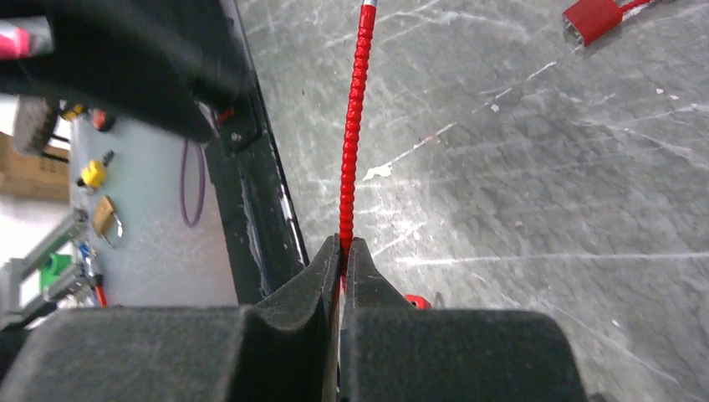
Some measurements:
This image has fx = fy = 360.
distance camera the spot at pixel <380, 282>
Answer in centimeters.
Around 9.5 cm.
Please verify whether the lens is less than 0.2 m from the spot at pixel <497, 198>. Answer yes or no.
no
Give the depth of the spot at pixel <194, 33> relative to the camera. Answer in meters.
Depth: 0.160 m.
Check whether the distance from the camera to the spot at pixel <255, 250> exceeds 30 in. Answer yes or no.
no
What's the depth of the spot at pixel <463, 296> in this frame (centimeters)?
Around 32.7 cm.
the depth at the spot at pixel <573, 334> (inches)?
Looks like 11.0 in.
